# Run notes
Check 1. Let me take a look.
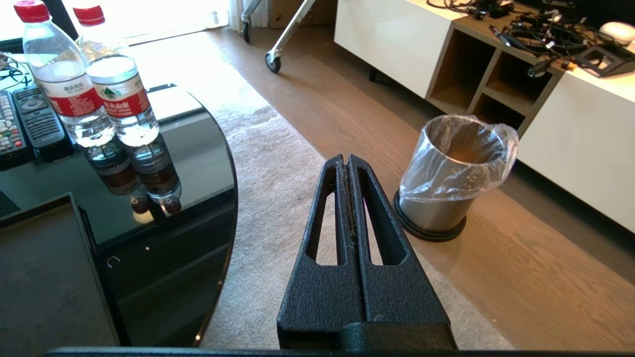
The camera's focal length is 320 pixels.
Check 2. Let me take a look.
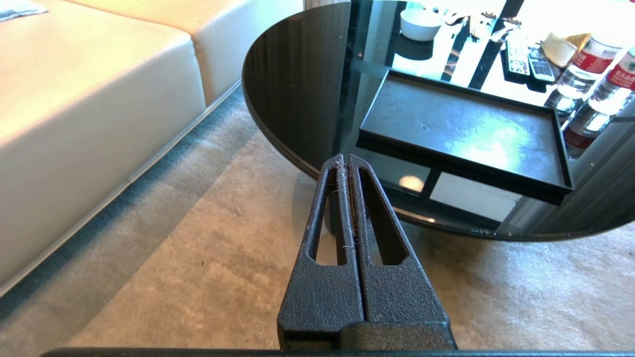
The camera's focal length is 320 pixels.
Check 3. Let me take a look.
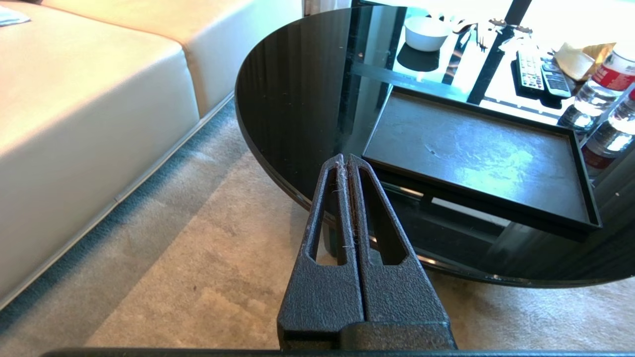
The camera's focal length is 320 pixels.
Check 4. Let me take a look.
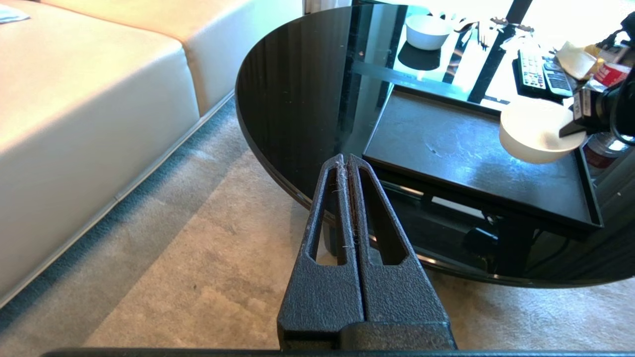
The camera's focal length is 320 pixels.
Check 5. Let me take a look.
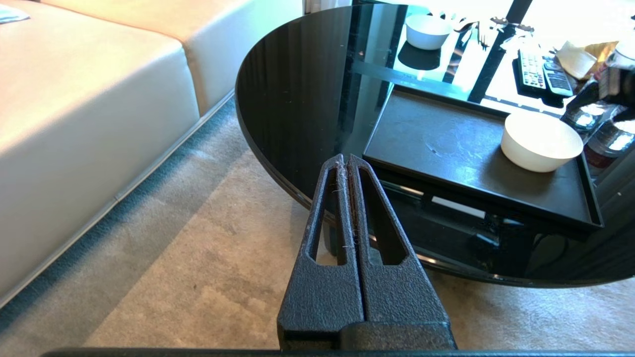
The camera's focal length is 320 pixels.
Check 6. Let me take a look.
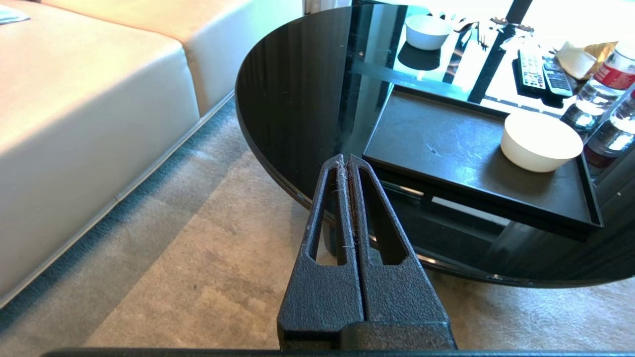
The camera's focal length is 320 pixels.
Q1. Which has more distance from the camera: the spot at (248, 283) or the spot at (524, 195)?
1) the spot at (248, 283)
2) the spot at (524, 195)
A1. 1)

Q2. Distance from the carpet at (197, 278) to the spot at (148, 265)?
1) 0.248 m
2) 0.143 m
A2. 2)

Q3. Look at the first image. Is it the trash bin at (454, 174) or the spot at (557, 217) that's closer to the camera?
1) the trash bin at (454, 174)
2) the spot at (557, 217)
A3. 1)

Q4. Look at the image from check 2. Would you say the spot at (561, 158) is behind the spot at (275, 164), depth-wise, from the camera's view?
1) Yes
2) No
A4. 2)

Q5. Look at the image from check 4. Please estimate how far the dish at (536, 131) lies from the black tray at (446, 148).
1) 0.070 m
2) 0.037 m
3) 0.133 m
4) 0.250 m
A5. 3)

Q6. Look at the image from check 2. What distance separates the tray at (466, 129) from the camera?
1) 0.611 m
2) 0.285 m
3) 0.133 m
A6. 1)

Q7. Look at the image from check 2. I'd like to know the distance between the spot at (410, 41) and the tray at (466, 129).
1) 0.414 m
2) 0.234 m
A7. 1)

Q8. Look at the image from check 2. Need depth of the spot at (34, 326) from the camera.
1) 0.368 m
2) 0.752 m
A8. 2)

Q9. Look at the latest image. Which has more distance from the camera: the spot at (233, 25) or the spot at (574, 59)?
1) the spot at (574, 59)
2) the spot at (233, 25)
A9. 2)

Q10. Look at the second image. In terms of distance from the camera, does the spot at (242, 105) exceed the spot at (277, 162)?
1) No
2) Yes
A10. 2)

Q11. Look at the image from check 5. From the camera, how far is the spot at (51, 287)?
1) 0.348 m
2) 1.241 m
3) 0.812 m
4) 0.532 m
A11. 3)

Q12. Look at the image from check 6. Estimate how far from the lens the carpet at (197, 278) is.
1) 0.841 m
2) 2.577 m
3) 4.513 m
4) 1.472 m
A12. 1)

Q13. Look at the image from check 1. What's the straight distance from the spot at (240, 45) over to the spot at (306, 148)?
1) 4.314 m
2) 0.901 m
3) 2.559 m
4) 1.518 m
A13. 2)

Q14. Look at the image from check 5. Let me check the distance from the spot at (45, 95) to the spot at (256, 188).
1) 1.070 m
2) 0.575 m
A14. 2)

